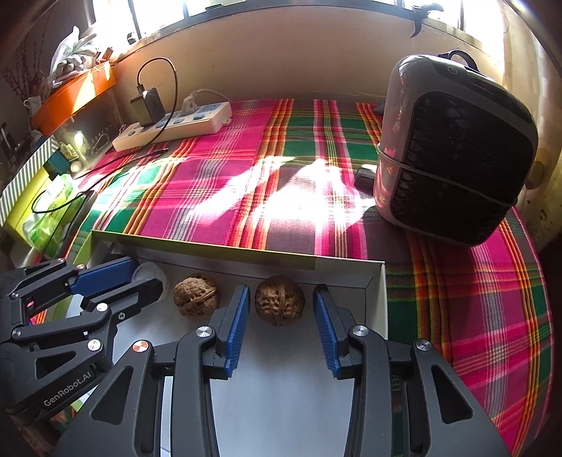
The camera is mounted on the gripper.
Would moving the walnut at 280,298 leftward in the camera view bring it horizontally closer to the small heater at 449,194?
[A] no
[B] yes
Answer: A
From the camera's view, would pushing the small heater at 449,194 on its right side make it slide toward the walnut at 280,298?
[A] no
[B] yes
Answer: B
